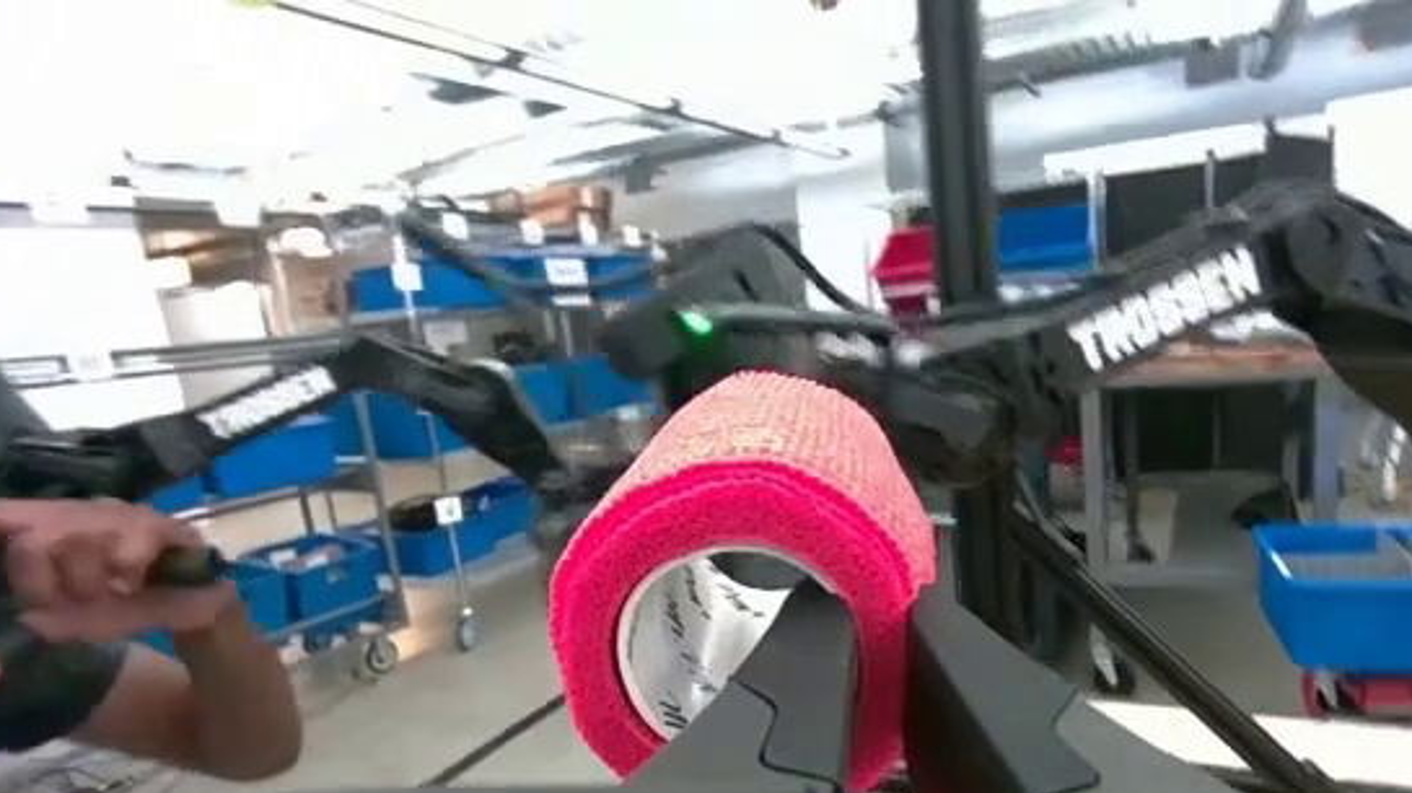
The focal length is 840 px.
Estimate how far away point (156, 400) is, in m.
2.73
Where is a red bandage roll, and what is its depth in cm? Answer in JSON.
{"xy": [762, 478], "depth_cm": 9.1}
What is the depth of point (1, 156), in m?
2.49
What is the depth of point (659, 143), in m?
5.07
